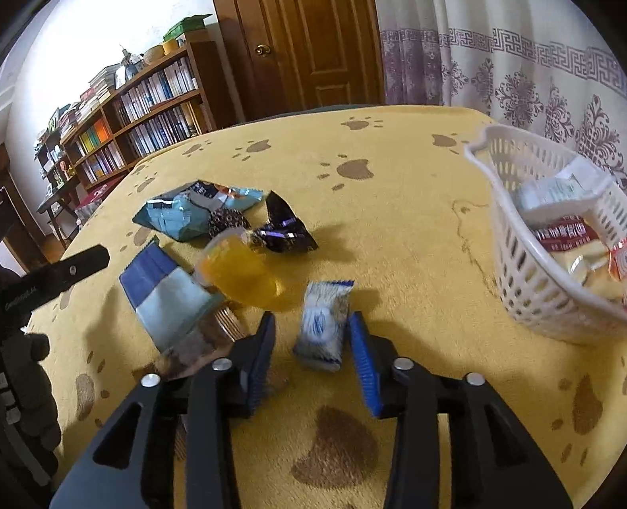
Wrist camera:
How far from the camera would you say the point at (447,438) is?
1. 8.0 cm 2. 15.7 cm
1
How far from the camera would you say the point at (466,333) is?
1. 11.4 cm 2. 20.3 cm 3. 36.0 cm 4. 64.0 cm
1
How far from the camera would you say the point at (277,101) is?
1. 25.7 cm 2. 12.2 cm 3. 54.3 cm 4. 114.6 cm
4
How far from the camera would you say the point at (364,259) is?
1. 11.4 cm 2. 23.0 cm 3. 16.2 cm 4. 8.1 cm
3
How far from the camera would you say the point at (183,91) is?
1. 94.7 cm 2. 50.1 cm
1
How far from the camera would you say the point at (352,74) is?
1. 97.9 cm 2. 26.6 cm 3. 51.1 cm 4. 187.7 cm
1
